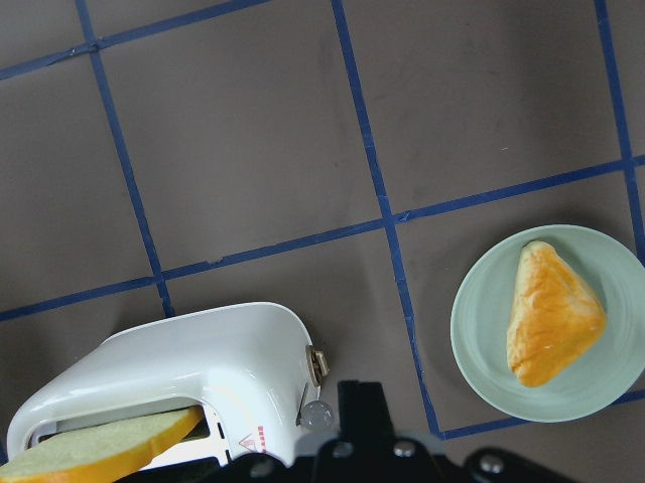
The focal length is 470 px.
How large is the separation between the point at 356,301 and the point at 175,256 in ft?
0.639

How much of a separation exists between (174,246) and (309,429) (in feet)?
0.791

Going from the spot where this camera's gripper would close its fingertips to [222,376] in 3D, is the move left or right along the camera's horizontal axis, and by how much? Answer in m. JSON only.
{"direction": "left", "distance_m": 0.086}

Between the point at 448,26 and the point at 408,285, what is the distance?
256 millimetres

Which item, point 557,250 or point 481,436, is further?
point 481,436

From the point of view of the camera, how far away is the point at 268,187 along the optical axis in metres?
0.474

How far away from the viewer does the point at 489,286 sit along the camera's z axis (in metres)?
0.469

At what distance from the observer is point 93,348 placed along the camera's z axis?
19.92 inches

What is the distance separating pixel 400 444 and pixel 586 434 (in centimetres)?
48.6

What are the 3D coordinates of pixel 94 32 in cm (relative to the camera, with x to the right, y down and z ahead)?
(-23.3, -20.5, 46.1)

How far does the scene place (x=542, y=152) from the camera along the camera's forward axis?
1.500ft

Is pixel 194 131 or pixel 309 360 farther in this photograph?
pixel 194 131

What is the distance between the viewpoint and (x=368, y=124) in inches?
18.16

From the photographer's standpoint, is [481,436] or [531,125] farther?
[481,436]

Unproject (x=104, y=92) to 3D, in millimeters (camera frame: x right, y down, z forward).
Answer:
(-226, -148, 468)

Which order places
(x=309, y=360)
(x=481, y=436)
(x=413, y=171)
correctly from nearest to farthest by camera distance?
(x=309, y=360)
(x=413, y=171)
(x=481, y=436)

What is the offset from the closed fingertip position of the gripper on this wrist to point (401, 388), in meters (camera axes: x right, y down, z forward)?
(0.067, 0.101, 0.336)

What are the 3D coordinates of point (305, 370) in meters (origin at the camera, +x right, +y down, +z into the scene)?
(-0.020, 0.119, 0.419)

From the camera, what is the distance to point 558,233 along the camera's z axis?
1.482ft

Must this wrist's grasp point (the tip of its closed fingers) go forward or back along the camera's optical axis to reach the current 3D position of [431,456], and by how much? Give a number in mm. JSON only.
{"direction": "back", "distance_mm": 48}

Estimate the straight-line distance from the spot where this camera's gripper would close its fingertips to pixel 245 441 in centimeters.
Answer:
20.7

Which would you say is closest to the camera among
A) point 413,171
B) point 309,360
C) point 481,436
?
point 309,360

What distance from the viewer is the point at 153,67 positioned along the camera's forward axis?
0.463 metres

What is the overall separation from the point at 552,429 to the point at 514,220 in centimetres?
22.9

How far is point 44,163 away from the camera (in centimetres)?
48.0

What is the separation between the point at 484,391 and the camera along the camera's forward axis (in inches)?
18.48

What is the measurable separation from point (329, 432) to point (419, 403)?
16.9cm
